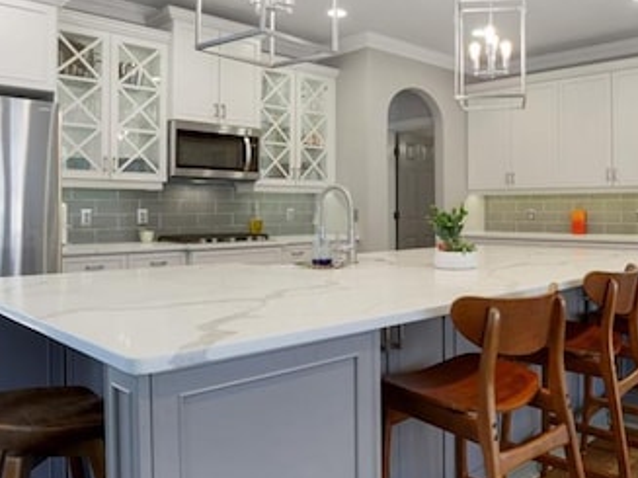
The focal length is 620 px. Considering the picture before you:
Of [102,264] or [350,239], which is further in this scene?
[102,264]

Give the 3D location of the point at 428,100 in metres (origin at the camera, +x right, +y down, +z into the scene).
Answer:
(1.08, -1.36, 5.89)

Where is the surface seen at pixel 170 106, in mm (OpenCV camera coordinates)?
(-1014, -946, 4565)

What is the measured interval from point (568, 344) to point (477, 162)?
4.17 meters

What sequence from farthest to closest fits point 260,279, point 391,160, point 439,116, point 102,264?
1. point 391,160
2. point 439,116
3. point 102,264
4. point 260,279

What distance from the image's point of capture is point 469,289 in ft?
6.06

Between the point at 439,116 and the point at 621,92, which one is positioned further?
the point at 439,116

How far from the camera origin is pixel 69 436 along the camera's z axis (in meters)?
1.56

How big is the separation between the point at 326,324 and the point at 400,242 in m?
5.99

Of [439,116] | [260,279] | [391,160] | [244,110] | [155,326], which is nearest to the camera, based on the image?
[155,326]

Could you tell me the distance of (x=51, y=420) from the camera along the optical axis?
1630 millimetres

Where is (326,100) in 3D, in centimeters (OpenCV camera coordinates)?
(9, -123, 547)

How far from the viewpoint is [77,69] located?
14.0 ft

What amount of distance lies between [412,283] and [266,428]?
33.6 inches

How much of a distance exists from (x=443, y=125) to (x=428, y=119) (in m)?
1.20

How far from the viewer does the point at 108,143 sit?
4.36 meters

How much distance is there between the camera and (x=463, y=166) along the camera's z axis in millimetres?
6171

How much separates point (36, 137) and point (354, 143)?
2.52 meters

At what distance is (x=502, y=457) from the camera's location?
1.46 metres

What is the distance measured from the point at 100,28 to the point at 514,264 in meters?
3.18

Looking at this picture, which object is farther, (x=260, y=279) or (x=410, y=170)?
(x=410, y=170)

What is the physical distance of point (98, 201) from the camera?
4.65 metres

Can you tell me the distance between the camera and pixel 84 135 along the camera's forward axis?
434 cm
